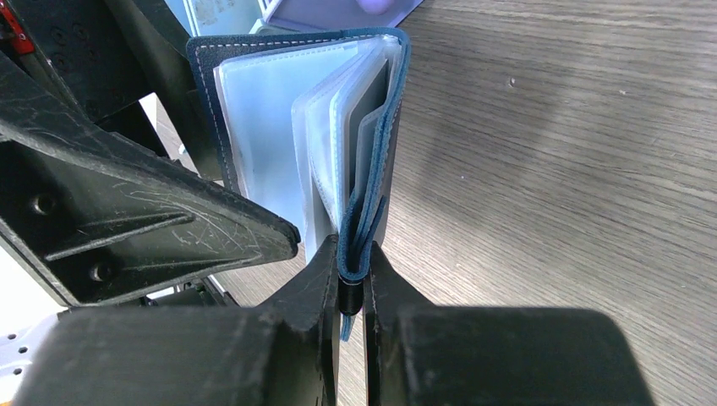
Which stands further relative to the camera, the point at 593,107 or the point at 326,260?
the point at 593,107

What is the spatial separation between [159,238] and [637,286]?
0.185m

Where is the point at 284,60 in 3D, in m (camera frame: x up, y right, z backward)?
(0.049, -0.026, -0.124)

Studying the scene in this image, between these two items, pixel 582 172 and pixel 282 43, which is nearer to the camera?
pixel 282 43

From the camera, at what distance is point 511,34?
6.60 inches

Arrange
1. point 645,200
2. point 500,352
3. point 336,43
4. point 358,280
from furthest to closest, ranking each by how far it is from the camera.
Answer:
point 645,200 → point 336,43 → point 358,280 → point 500,352

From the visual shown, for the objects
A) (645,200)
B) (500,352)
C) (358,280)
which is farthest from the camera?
(645,200)

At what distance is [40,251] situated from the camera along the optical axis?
0.115 metres

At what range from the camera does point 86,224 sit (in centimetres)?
12.6

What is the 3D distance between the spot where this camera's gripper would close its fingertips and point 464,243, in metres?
0.079

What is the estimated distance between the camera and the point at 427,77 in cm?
20.3

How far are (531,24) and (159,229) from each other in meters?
0.173

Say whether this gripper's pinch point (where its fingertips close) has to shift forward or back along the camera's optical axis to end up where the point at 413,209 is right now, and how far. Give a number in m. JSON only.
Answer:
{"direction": "forward", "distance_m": 0.073}

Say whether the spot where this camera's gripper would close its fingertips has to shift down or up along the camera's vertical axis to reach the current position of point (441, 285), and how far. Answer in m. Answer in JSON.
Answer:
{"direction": "down", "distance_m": 0.031}

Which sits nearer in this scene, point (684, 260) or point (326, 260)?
point (326, 260)

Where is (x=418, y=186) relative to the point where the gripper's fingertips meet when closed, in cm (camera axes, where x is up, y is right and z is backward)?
(2.7, 3.8, -6.8)

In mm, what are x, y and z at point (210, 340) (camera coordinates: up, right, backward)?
(-12, -13, -32)

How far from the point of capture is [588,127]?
0.494ft

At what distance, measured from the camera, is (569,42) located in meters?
0.151

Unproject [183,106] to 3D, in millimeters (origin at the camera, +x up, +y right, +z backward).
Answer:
(46, -83, -170)

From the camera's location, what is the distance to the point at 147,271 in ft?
0.440

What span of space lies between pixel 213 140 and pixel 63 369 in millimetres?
141

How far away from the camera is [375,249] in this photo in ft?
0.412

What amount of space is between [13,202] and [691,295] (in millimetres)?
231

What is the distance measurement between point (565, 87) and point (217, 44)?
0.466 ft

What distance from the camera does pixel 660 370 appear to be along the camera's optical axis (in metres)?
0.145

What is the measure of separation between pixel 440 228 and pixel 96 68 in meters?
0.179
